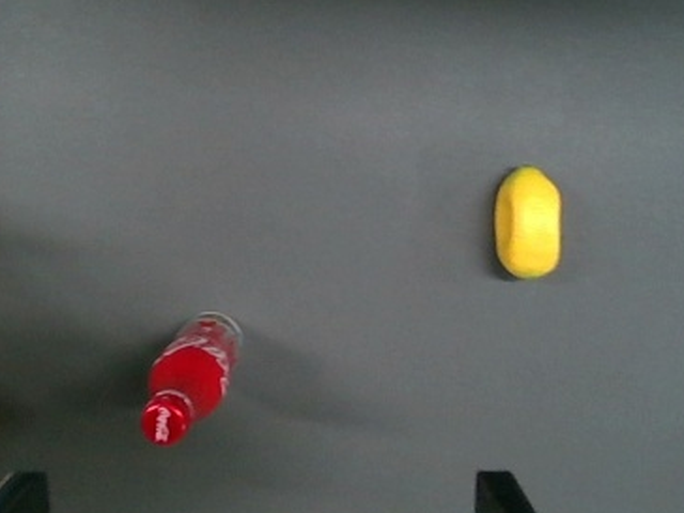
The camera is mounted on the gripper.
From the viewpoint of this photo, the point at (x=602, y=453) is 62.7 cm away.
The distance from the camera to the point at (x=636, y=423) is 62.4 cm.
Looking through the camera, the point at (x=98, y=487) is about 61.9 cm away.
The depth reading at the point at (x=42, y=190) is 58.3 cm.
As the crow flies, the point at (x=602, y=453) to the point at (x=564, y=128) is 27.5 cm.
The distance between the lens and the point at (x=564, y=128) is 58.9 cm.
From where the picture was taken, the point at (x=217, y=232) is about 59.2 cm away.
